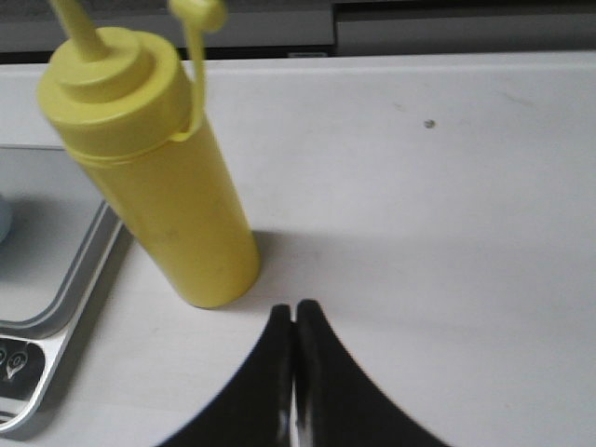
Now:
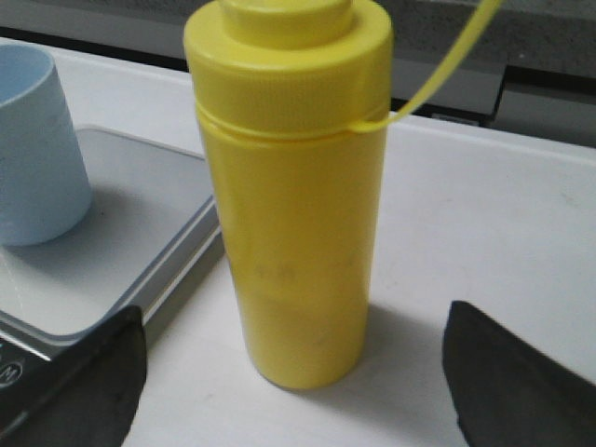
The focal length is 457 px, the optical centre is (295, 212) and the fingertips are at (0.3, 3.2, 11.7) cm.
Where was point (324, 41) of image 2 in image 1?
[133, 87]
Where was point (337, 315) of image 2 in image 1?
[223, 250]
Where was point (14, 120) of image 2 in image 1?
out of view
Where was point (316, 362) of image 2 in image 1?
[223, 284]
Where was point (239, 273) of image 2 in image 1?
[144, 242]
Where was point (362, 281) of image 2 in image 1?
[236, 221]
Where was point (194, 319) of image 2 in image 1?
[129, 280]
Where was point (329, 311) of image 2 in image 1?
[215, 249]
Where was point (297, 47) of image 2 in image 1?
[117, 97]
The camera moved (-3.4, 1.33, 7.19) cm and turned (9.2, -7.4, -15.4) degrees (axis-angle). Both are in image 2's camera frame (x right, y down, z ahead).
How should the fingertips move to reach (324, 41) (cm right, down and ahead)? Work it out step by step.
Match in image 1: (133, 87)
Lens distortion: small
With the camera's turn undone = (133, 87) rotated by (-9.2, 7.4, 15.4) degrees = (227, 137)
Parallax in x = 227 - 324 = -97 px
Pixels from centre = 227 - 295 = -68 px
Depth = (focal length * move right - pixels from centre * move ahead) / parallax = (457 * (-3.4) - (-68) * 7.19) / (-97) = (-1553.8 - (-488.92)) / (-97) = -1064.88 / (-97) = 11.0 cm
Right of the camera = (x - centre x) * depth / focal length = (324 - 295) * 11.0 / 457 = 0.7 cm
Down from the camera = (y - centre y) * depth / focal length = (41 - 212) * 11.0 / 457 = -4.1 cm
From the fingertips = (right, down, depth) - fingertips = (0.7, -4.1, 11.0) - (0.3, 3.2, 11.7) = (0.4, -7.3, -0.7) cm
Between the fingers? no
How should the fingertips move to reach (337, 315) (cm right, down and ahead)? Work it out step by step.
Match in image 1: (223, 250)
Lens distortion: small
With the camera's turn undone = (223, 250) rotated by (-9.2, 7.4, 15.4) degrees = (264, 311)
Parallax in x = 264 - 337 = -73 px
Pixels from centre = 264 - 295 = -31 px
Depth = (focal length * move right - pixels from centre * move ahead) / parallax = (457 * (-3.4) - (-31) * 7.19) / (-73) = (-1553.8 - (-222.89)) / (-73) = -1330.91 / (-73) = 18.2 cm
Right of the camera = (x - centre x) * depth / focal length = (337 - 295) * 18.2 / 457 = 1.7 cm
Down from the camera = (y - centre y) * depth / focal length = (315 - 212) * 18.2 / 457 = 4.1 cm
From the fingertips = (right, down, depth) - fingertips = (1.7, 4.1, 18.2) - (0.3, 3.2, 11.7) = (1.4, 0.9, 6.5) cm
Between the fingers? no
